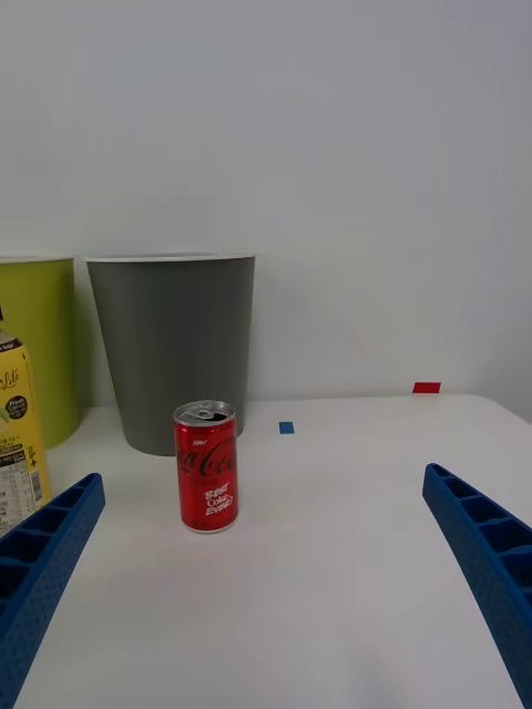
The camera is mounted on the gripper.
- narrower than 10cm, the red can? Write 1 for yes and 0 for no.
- 1
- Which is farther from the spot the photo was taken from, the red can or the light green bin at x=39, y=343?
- The light green bin
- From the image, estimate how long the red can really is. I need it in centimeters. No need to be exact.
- 11cm
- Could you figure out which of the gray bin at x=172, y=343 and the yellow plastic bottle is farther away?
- The gray bin
